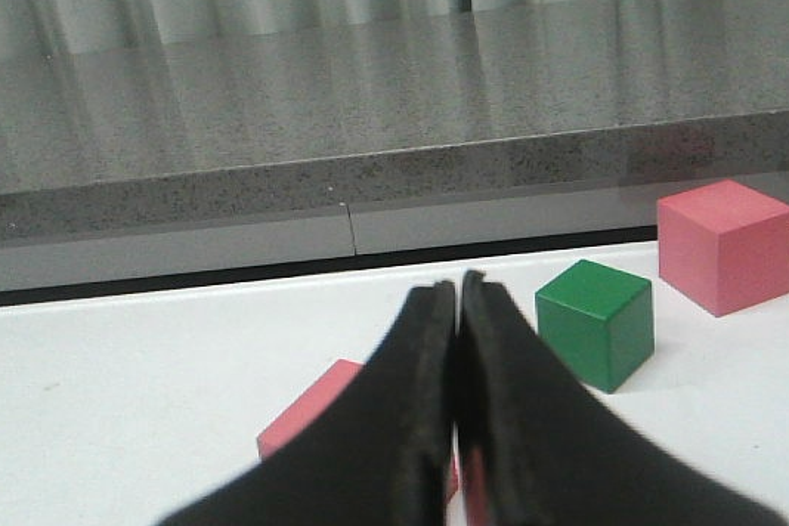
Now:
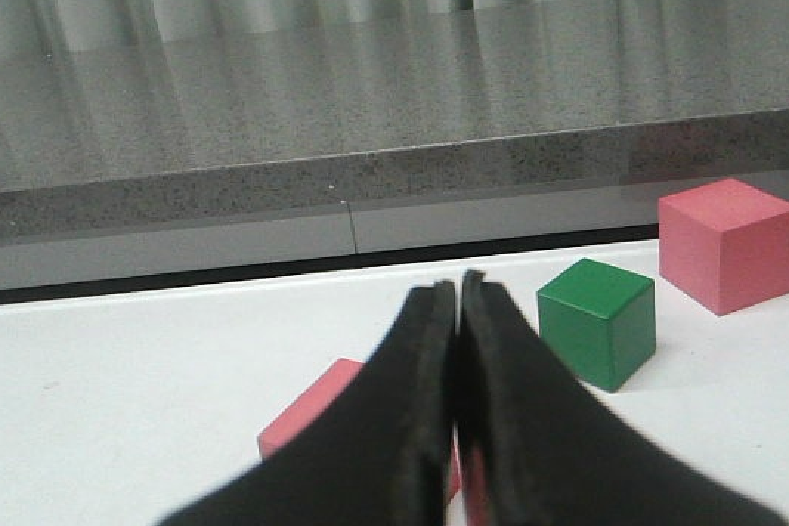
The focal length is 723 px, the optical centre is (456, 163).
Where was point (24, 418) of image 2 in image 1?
[24, 420]
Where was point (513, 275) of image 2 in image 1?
[513, 276]
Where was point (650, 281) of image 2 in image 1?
[648, 282]
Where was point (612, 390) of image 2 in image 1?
[610, 391]
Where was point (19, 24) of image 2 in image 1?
[19, 26]
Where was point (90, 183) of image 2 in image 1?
[91, 185]
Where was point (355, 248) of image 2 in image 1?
[355, 250]
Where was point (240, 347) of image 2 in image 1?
[239, 349]
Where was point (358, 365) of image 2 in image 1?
[357, 366]
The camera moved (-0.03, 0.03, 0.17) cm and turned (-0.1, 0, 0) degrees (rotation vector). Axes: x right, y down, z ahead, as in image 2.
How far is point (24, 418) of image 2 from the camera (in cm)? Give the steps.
In image 1: (24, 420)
Lens distortion: small
Corrected for the turn = (24, 420) rotated by (0.1, 0, 0) degrees = (24, 419)
Parallax in y = 419 - 418 = 1 px, too small to triangulate
Depth ≈ 44.2 cm
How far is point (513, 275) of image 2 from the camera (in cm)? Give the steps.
In image 1: (513, 276)
Lens distortion: small
Corrected for the turn = (513, 276) rotated by (0.1, 0, 0) degrees = (513, 275)
Parallax in x = 513 - 513 = 0 px, too small to triangulate
Depth ≈ 53.3 cm
